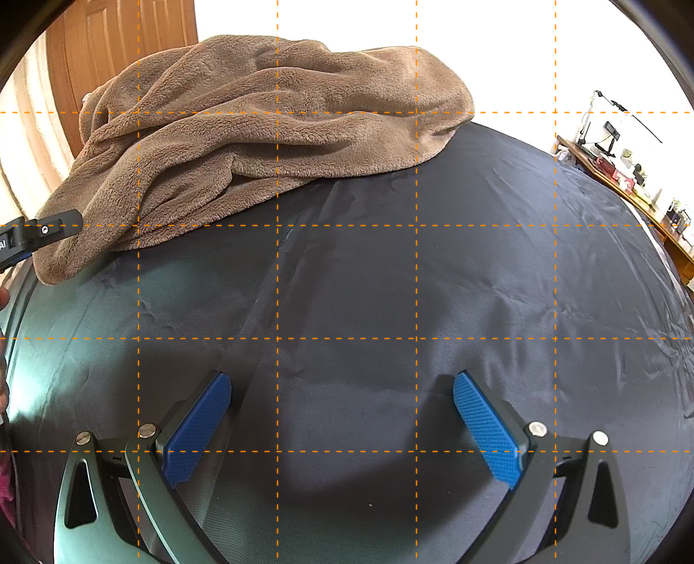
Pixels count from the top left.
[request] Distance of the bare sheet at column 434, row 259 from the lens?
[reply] 15.8 centimeters
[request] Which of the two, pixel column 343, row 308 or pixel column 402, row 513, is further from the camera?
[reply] Pixel column 343, row 308
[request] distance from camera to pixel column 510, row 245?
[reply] 16.9 centimeters
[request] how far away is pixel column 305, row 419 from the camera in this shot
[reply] 11.0 centimeters
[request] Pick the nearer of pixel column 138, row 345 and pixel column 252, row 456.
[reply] Pixel column 252, row 456
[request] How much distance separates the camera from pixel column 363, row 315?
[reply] 13.8 centimeters
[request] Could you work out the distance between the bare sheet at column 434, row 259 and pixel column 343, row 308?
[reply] 6.6 centimeters
